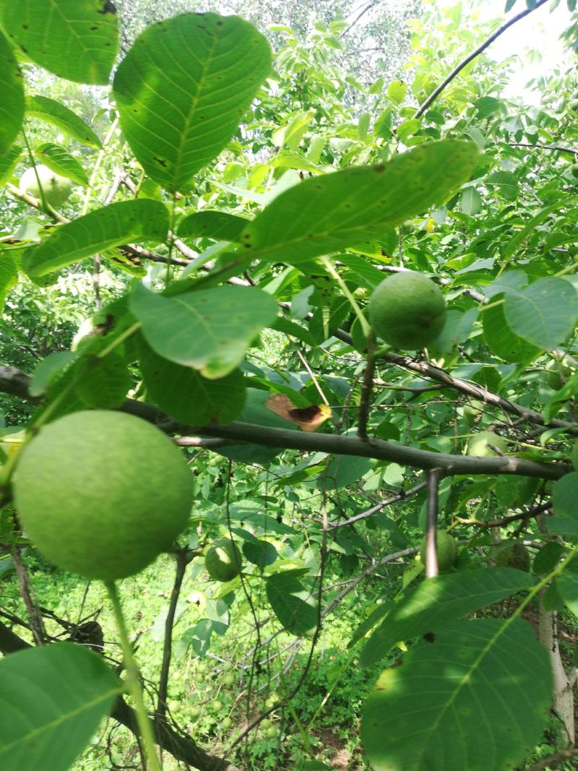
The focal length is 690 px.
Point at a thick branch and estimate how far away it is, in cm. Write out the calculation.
Location: (386, 452)
Edges: (201, 428), (562, 474)
Apparent span = √((562 - 201)² + (474 - 428)²) = 364 px
Physical span ≈ 17.0 cm
Distance from the camera = focal length · physical span / apparent span = 690 · 17.0 / 364 = 32.2 cm
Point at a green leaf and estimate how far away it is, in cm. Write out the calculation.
Location: (357, 202)
Edges: (243, 248), (477, 153)
Apparent span = √((477 - 243)² + (248 - 153)²) = 253 px
Physical span ≈ 8.3 cm
Distance from the camera = focal length · physical span / apparent span = 690 · 8.3 / 253 = 22.6 cm
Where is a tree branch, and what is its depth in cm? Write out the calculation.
Location: (432, 524)
Edges: (430, 577), (434, 469)
Apparent span = √((434 - 430)² + (577 - 469)²) = 108 px
Physical span ≈ 5.0 cm
Distance from the camera = focal length · physical span / apparent span = 690 · 5.0 / 108 = 31.9 cm
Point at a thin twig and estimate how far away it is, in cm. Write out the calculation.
Location: (168, 631)
Edges: (159, 718), (182, 550)
Apparent span = √((182 - 159)² + (718 - 550)²) = 170 px
Physical span ≈ 9.7 cm
Distance from the camera = focal length · physical span / apparent span = 690 · 9.7 / 170 = 39.4 cm
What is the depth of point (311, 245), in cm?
23.6
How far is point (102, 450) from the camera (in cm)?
21.4
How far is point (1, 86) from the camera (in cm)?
27.7
